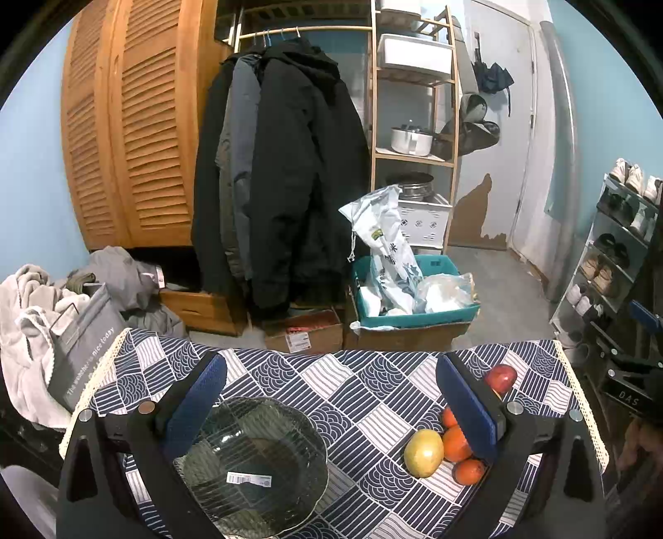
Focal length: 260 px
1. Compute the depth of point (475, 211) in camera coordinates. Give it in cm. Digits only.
158.8
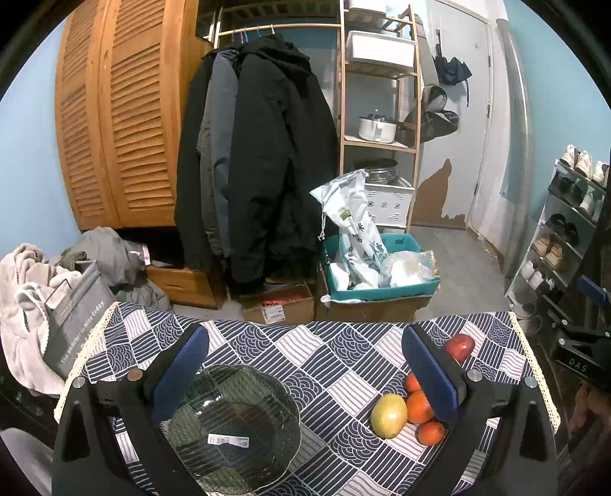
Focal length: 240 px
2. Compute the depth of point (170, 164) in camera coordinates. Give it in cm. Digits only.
62.9
